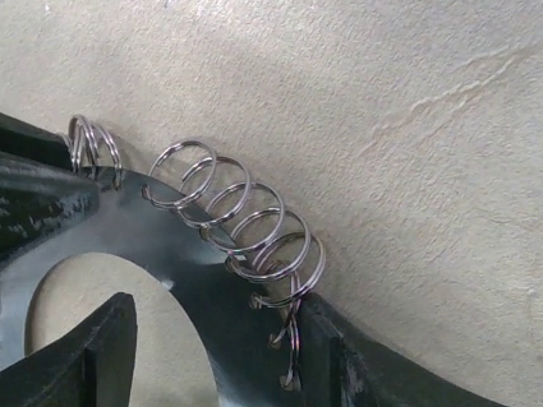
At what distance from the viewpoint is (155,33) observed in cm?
16.2

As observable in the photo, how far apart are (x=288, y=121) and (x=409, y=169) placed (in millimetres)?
34

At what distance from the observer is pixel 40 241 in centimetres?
14.6

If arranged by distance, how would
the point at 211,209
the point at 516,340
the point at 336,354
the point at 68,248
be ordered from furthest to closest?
the point at 68,248 > the point at 211,209 > the point at 516,340 > the point at 336,354

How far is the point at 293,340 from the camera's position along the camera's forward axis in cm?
14.5

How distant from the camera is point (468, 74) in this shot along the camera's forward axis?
13.1cm

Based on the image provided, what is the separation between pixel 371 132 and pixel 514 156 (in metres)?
0.032

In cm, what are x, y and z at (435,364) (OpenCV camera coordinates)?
(4.1, 4.1, 14.1)

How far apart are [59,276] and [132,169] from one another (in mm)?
51

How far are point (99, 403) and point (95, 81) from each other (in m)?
0.109

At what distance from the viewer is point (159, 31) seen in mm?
161

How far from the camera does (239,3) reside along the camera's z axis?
150 mm

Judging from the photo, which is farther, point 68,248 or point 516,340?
point 68,248

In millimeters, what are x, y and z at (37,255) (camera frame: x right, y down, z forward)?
(-82, 18, 186)

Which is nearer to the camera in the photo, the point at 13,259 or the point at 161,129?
the point at 13,259

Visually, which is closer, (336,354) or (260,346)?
(336,354)

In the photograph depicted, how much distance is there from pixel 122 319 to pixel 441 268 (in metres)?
0.077

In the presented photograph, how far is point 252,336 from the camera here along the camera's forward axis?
0.150 metres

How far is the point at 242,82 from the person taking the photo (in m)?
0.153

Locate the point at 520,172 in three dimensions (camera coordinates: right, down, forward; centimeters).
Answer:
(5.5, -0.7, 12.9)

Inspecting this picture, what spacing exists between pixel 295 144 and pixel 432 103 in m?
0.035

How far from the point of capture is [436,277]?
138mm

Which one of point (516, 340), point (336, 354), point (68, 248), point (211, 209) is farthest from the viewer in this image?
point (68, 248)
